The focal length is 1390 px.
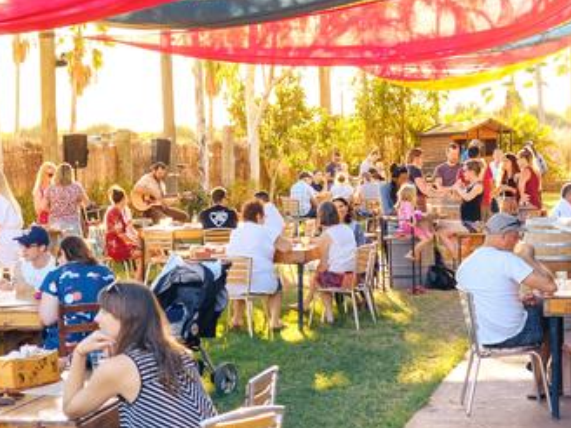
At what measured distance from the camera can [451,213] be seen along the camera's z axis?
18012 mm

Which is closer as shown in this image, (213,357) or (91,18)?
(91,18)

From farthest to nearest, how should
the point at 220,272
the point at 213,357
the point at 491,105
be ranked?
the point at 491,105 > the point at 213,357 > the point at 220,272

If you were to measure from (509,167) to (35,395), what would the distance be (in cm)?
1301

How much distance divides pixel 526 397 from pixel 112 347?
474 centimetres

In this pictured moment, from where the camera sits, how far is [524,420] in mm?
8751

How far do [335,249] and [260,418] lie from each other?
7.71 m

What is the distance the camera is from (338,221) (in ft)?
42.1

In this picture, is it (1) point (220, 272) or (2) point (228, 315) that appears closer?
(1) point (220, 272)

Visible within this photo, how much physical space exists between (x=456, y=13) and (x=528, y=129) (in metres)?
28.6

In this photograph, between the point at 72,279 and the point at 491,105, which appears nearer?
the point at 72,279

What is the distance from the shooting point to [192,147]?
3361 centimetres

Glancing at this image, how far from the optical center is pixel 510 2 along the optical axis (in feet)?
38.0

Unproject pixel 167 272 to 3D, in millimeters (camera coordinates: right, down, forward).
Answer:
(-762, 378, 8998)

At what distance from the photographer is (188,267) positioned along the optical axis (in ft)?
29.6

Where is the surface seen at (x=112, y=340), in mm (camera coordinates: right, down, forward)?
(-661, 482, 5287)

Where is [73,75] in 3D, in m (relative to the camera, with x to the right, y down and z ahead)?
(-7.95, -5.21, 52.14)

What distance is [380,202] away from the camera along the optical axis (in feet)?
64.1

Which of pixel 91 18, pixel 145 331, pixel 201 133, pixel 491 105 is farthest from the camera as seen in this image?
pixel 491 105

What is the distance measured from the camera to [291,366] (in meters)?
10.8

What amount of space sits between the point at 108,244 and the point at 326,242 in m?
3.67

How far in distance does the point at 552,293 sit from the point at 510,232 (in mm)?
568

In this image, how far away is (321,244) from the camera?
1270 centimetres
